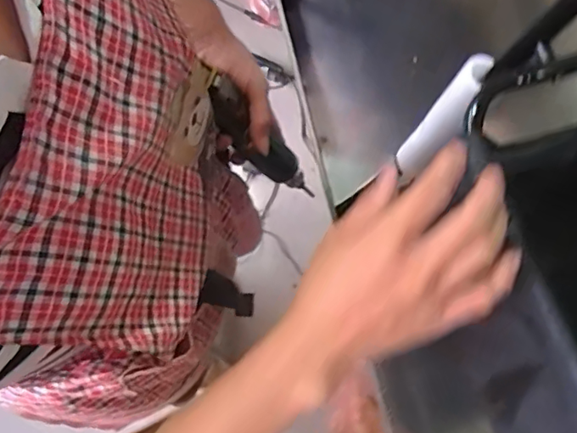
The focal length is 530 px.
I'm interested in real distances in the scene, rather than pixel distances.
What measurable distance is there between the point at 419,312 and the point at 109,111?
0.203 meters

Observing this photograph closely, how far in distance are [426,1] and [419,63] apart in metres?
0.109

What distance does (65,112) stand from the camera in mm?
247

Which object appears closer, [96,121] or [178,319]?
[96,121]

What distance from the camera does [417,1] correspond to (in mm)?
825

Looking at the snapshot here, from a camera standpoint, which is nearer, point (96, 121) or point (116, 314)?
point (96, 121)

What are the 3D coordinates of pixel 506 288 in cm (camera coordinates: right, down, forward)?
(13.0, 4.3, 31.9)

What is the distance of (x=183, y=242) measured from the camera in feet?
1.168

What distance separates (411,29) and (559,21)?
426 millimetres

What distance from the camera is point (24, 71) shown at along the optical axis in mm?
222

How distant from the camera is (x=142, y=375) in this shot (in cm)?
46.9

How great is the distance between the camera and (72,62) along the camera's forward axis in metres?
0.246

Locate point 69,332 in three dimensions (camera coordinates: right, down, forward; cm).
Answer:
(-11.0, 5.8, 26.7)

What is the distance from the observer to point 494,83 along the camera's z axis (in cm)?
42.9

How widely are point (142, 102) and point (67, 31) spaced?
0.056 meters

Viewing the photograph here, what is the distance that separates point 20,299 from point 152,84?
13.1 cm

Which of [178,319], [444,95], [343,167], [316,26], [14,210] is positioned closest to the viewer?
[14,210]

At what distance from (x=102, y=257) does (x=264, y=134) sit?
0.244 metres

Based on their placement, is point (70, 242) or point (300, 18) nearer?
point (70, 242)

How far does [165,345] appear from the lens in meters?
0.328

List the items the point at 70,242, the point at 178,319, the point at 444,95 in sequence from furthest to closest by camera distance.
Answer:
the point at 444,95 > the point at 178,319 > the point at 70,242

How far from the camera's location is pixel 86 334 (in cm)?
27.7

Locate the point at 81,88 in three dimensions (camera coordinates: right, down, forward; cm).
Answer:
(-9.8, -6.0, 25.2)
